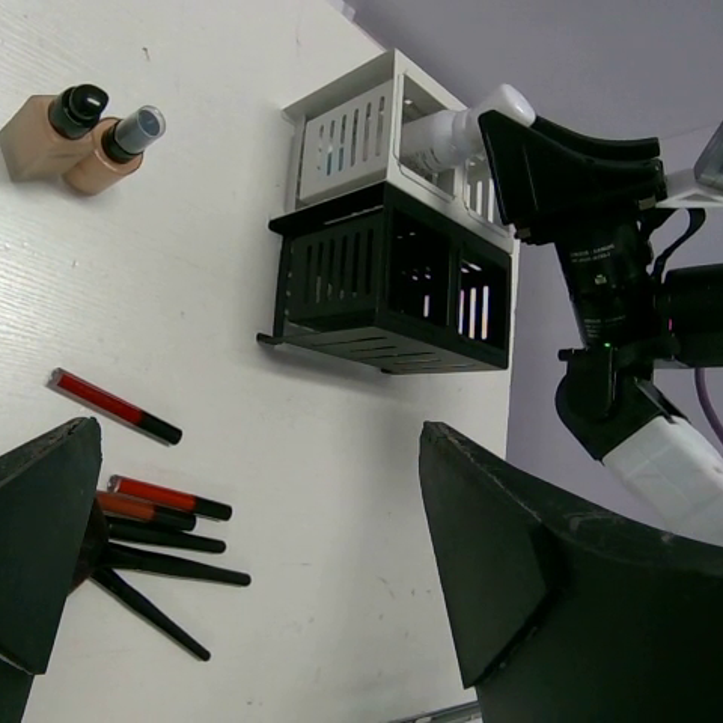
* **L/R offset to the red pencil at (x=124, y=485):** left: 10.2 centimetres
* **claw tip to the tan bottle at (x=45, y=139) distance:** 26.5 centimetres
